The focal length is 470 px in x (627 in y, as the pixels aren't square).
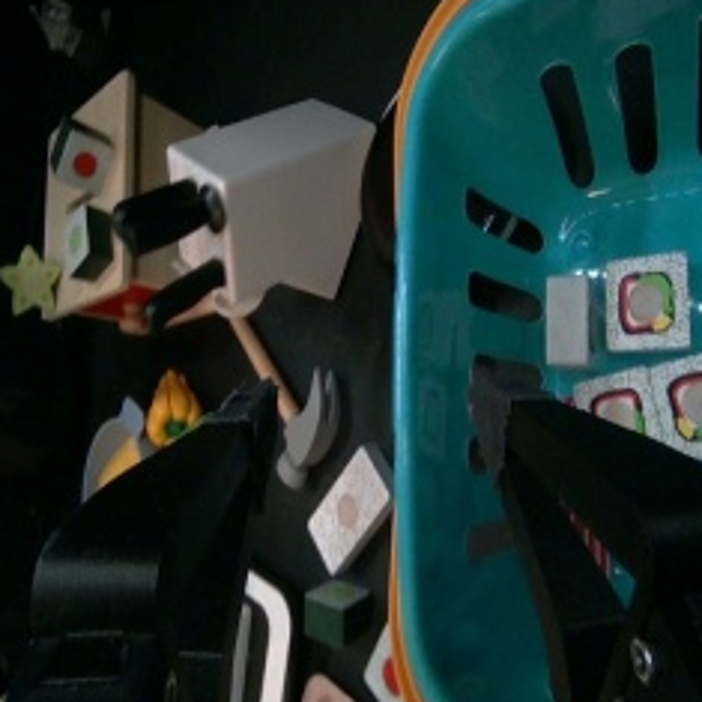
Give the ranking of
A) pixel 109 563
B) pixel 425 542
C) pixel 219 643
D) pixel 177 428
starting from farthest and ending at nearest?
pixel 177 428
pixel 425 542
pixel 219 643
pixel 109 563

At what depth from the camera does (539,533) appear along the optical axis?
113 mm

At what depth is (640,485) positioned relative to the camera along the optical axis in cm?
7.9

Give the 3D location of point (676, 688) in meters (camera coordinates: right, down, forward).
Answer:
(0.046, 0.036, 0.067)

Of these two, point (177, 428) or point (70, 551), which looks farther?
point (177, 428)

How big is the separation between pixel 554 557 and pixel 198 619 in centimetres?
8.2

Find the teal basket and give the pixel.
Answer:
(563, 141)

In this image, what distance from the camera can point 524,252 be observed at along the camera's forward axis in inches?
10.61

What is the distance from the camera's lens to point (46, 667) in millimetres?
68

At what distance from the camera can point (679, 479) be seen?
0.260 ft

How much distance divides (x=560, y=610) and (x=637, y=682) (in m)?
0.027

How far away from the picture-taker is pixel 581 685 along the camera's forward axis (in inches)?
3.88

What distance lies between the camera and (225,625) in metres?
0.103

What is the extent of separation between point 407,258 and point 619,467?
0.368 ft

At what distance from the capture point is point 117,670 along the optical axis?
67mm

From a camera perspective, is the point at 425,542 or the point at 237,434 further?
the point at 425,542

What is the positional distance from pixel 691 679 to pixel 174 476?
8.6 cm

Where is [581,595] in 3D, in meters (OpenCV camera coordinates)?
(0.051, 0.041, 0.104)
